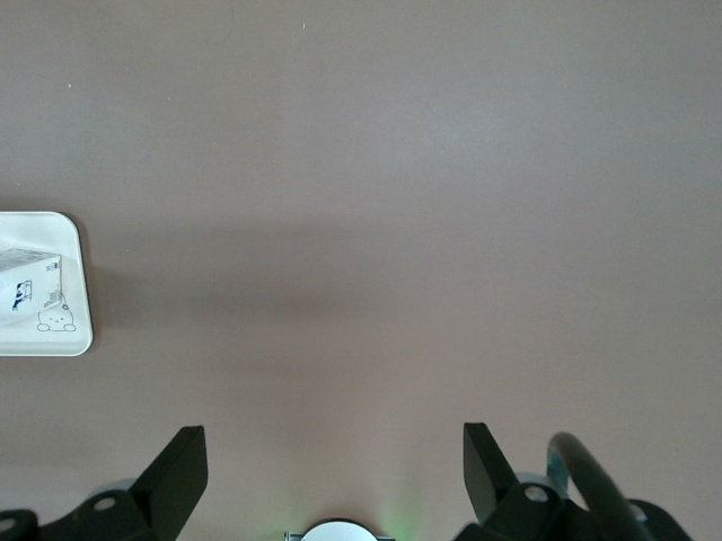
nearer item, the spot at 219,512 vs the spot at 69,143: spot at 69,143
nearer item, the spot at 570,65 vs the spot at 223,321: spot at 570,65
nearer item, the spot at 79,378 vs the spot at 697,27: spot at 697,27
true distance the spot at 697,27 to the spot at 223,321 (millimetres): 748
dist the spot at 79,378 to the spot at 431,344 (millimetres): 552
3D distance between the spot at 69,143 and the spot at 219,512 (millimetres): 621
